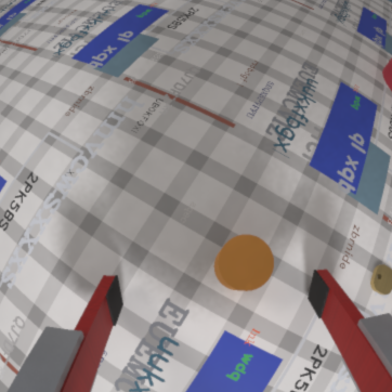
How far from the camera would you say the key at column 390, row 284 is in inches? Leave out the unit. 5.4
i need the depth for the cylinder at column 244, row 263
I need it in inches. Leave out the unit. 4.8
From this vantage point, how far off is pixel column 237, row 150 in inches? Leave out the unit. 6.7
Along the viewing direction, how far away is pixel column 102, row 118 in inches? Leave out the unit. 7.0
